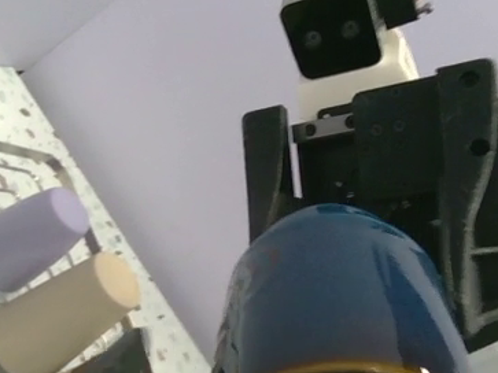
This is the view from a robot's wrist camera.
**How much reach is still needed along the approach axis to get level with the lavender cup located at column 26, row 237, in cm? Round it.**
26 cm

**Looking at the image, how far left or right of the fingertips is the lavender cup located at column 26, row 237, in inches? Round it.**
left: 8 in

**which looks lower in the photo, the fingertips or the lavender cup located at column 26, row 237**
the fingertips

